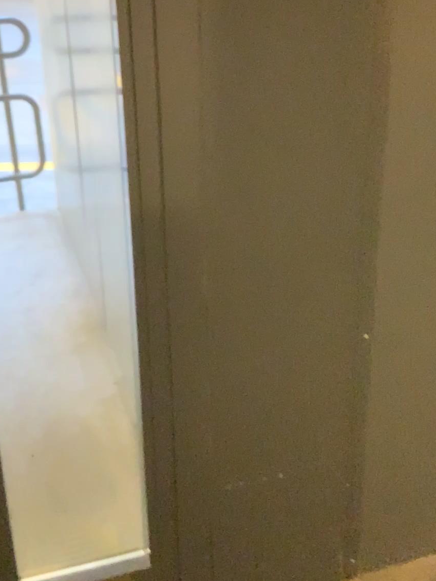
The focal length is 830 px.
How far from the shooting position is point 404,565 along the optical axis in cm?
200

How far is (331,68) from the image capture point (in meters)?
1.36

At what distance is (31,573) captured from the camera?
6.58 ft

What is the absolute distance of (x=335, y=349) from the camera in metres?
1.63

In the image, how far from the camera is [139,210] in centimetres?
140

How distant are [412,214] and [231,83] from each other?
1.54 feet

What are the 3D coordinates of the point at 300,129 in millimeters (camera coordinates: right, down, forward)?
(142, -275, 1398)

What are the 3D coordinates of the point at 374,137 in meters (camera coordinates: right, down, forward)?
(0.28, -0.27, 1.46)

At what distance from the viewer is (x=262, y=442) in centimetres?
169

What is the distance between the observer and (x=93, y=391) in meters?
2.64

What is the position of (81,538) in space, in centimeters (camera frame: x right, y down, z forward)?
(-33, 60, 210)

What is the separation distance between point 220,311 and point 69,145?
2.32 m

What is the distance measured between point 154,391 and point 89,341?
1371 millimetres

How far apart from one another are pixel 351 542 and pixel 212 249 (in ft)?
2.80

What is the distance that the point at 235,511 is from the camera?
1753 millimetres

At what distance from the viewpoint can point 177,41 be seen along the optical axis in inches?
50.1
